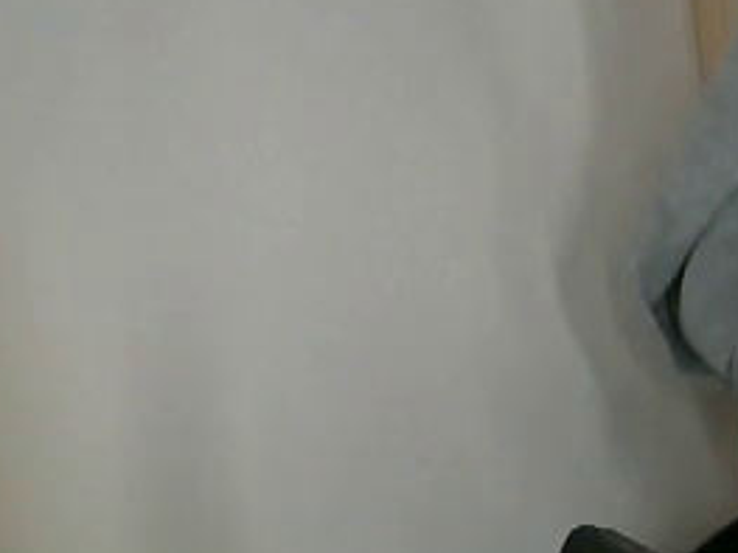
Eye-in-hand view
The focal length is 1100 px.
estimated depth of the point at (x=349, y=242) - 15.7 in
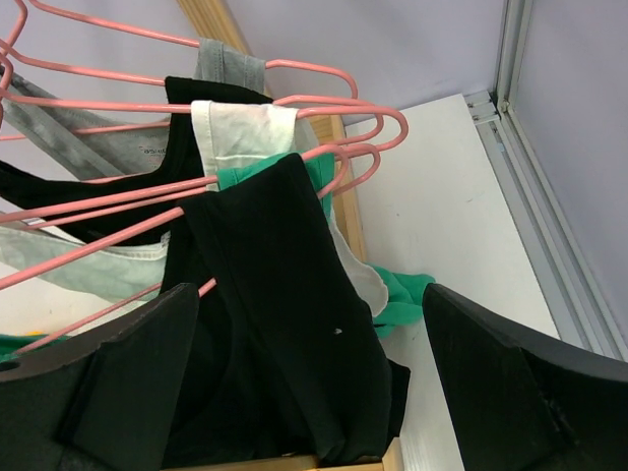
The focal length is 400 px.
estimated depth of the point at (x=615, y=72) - 16.1 in
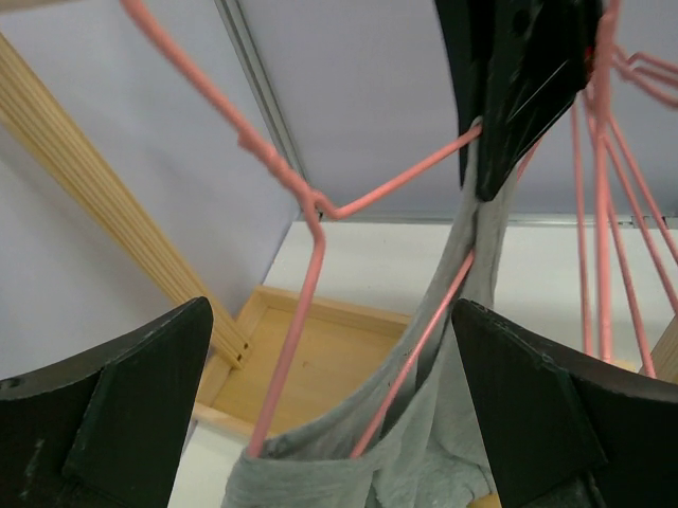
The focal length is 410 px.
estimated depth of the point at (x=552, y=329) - 23.8 in
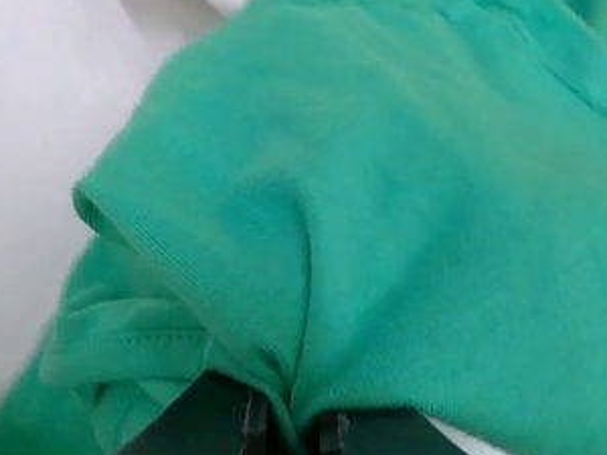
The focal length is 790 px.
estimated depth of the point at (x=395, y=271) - 4.4 in
